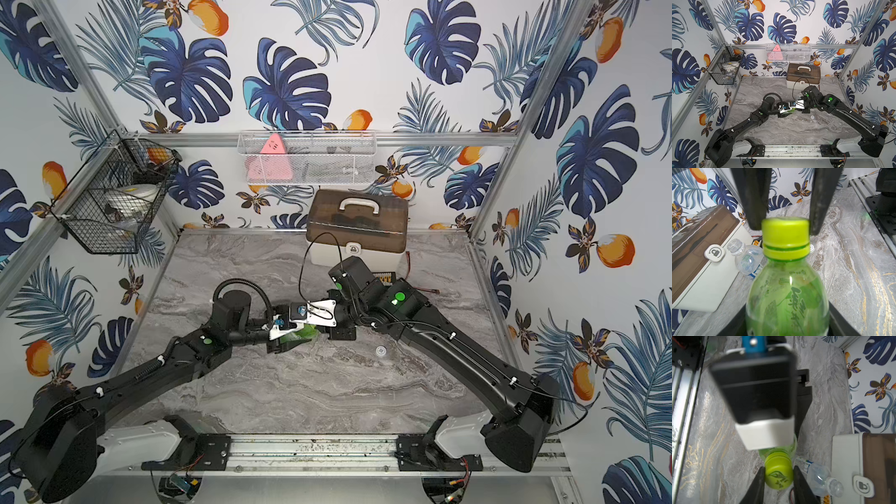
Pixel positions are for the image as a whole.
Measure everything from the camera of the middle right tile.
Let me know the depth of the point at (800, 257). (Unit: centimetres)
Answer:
Roughly 6.5 centimetres
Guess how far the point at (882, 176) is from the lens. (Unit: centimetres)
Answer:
Roughly 23.4 centimetres
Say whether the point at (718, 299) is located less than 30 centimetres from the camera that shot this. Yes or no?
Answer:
No
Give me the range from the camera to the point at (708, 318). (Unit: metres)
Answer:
Roughly 0.360 metres
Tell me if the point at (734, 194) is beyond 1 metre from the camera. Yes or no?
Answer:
No
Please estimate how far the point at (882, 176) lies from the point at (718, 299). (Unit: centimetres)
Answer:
Roughly 62.7 centimetres
